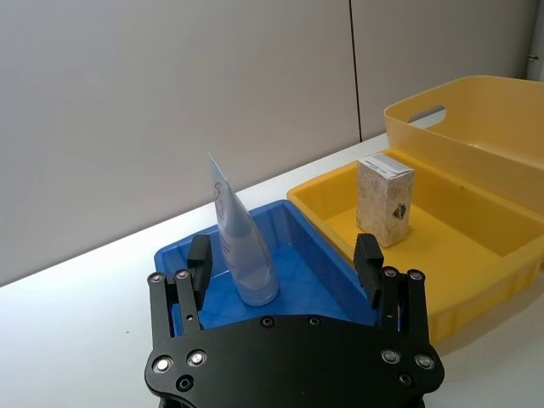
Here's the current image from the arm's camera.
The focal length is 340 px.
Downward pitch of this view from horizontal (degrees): 34 deg
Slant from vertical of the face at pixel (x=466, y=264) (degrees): 84 deg
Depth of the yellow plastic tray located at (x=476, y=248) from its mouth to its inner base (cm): 7.0 centimetres
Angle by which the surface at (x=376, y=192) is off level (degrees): 87 deg
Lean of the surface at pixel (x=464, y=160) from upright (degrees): 3 deg
